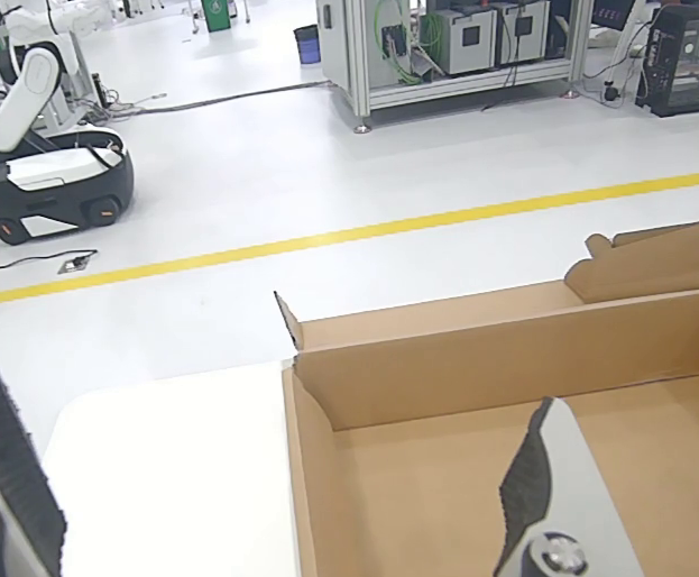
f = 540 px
which farther the spot at pixel <75, 67> or the spot at pixel <218, 550>: spot at pixel <75, 67>
more distant: the spot at pixel <48, 52> or the spot at pixel <521, 73>: spot at pixel <521, 73>
the spot at pixel <541, 280> z distance from camera (m): 1.8
more remote of the spot at pixel <437, 565> and the spot at pixel <278, 129>: spot at pixel <278, 129>
the spot at pixel <521, 73> → the spot at pixel <541, 280> length (m): 1.7
estimated 3D distance, the spot at pixel <278, 129> to the spot at pixel <218, 550> (m): 3.1
